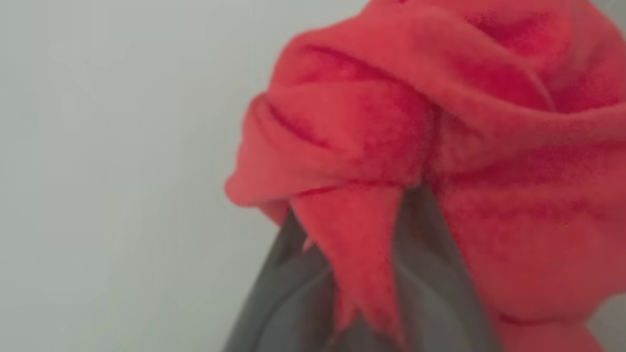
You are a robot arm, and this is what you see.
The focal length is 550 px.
distance camera point (149, 0)
A rough figure will do. -> I'd estimate 17 inches.
Between point (177, 59) and point (214, 248), what's closest to the camera? -> Looks like point (177, 59).
what is distance of point (71, 130) to the camera
A rough figure will do. -> Approximately 18 inches.
Point (138, 259) is how far from point (214, 248)? A rough figure will do. -> The distance is about 3 inches.
Looking at this photo, would you say point (138, 259) is nearer to the camera than point (53, 101)? True or false? -> False.
Give me the depth of point (169, 64). A rough figure will do. -> I'd say 18 inches.
How far would I have to move to get from point (177, 59) to point (71, 130) in a straight line? A rough figure will do. -> roughly 4 inches
